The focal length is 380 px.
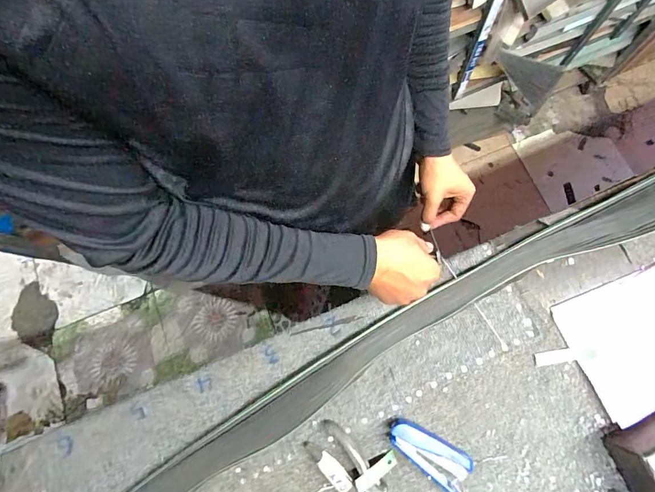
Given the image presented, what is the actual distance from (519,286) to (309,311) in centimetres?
102.2

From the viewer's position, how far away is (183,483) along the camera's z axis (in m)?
0.55

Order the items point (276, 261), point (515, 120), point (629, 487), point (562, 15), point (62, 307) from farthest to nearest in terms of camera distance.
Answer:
point (62, 307) → point (515, 120) → point (562, 15) → point (629, 487) → point (276, 261)

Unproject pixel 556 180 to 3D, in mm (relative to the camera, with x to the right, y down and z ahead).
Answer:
(954, -272, 1470)

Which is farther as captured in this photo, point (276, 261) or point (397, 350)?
point (397, 350)

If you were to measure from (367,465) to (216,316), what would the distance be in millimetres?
1123

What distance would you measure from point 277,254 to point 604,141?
1605 millimetres

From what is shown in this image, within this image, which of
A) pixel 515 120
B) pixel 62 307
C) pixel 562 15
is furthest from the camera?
pixel 62 307

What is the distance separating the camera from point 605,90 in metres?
1.41

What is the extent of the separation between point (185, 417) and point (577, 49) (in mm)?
1340

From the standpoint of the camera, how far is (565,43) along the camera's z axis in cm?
99.3

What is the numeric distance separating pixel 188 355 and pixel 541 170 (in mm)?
1585

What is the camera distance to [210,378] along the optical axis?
1.892ft

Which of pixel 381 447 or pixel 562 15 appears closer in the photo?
pixel 381 447

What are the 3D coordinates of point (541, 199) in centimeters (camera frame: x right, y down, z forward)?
(88.7, -19.3, 147.6)

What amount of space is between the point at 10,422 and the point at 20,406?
57mm

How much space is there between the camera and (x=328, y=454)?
532mm

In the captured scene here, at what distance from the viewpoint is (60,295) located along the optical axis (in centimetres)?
162.5

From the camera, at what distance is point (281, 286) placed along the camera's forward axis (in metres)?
1.53

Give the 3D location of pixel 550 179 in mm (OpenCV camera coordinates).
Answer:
(938, -277, 1483)

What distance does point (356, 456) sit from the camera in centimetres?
52.4

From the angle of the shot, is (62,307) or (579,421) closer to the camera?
(579,421)

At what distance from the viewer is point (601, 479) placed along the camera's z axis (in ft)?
1.60
